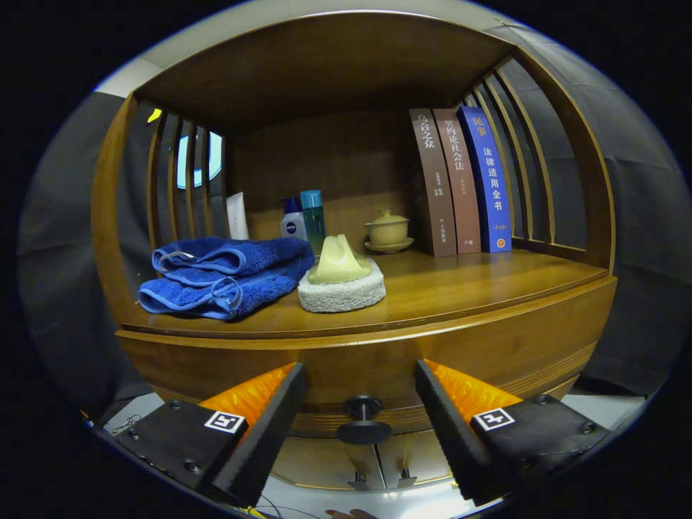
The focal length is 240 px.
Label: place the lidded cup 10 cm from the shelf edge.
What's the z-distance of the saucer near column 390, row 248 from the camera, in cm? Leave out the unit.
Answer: 37.8
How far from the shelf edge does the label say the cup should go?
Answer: The label says the cup should go 10 cm from the shelf edge.
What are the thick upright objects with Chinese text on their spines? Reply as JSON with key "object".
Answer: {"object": "books"}
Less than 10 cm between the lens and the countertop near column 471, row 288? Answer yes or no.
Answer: no
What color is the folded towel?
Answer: The folded towel is blue.
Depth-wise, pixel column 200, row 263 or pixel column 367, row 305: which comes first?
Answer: pixel column 367, row 305
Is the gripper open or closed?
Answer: The gripper is open.
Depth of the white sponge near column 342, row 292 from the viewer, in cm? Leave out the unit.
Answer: 17.1
